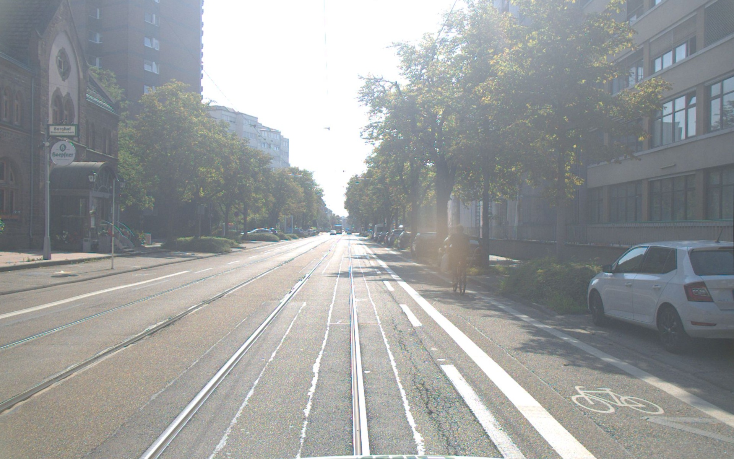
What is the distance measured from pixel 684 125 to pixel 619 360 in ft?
99.7

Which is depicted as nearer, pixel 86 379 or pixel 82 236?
pixel 86 379

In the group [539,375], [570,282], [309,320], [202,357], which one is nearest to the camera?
[539,375]

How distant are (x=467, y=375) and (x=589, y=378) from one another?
4.69 ft

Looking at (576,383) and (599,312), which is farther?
(599,312)

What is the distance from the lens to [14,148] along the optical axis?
90.3 feet

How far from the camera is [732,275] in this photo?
801 centimetres

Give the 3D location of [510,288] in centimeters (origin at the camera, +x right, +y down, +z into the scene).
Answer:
(355, 155, 1601)

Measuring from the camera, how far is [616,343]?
912 centimetres

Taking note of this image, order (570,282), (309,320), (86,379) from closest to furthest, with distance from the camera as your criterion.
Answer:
(86,379) → (309,320) → (570,282)

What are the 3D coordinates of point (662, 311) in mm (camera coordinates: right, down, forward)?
(4133, 1170, 8818)

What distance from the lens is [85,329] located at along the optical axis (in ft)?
30.7

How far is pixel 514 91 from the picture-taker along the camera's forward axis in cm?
1642

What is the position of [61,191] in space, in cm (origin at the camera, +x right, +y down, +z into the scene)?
(-1506, -157, 2986)

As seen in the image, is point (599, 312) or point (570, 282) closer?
point (599, 312)

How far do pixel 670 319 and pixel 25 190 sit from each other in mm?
28460

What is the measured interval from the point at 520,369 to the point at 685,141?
3084 centimetres

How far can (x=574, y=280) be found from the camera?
44.0ft

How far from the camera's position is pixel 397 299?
44.6ft

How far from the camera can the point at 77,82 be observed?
33077 millimetres

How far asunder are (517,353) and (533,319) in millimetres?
3778

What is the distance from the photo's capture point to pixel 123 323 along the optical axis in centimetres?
999

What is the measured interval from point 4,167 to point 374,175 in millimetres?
42781
